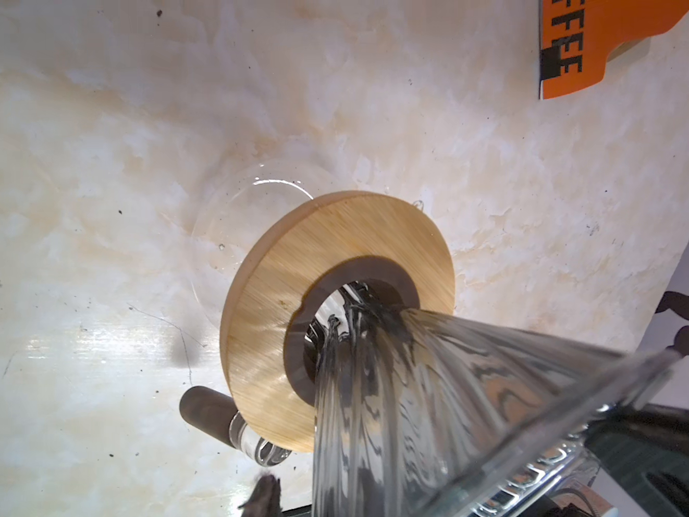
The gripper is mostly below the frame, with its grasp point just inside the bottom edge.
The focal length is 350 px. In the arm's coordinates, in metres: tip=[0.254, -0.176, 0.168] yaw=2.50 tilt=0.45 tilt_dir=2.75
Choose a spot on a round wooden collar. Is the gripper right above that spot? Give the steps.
Round wooden collar: pixel (347, 233)
Spot straight below the gripper: (261, 412)
Gap right in the picture ≈ 0.033 m
Gap up in the picture ≈ 0.058 m
Picture right, in the arm's axes = (cos(yaw), sin(yaw)) = (cos(2.50), sin(2.50)) = (-0.801, 0.598)
Picture up, in the arm's axes = (-sin(yaw), cos(yaw)) = (-0.598, -0.801)
Move = gap right × picture right + gap up × picture up = 0.033 × (-0.801, 0.598) + 0.058 × (-0.598, -0.801) = (-0.061, -0.027) m
Target = tip + move = (0.254, -0.176) + (-0.061, -0.027) = (0.193, -0.203) m
Distance to move = √((-0.061)² + (-0.027)²) = 0.067 m
Lined up (within 0.02 m)? 0.067 ≥ 0.02, so no
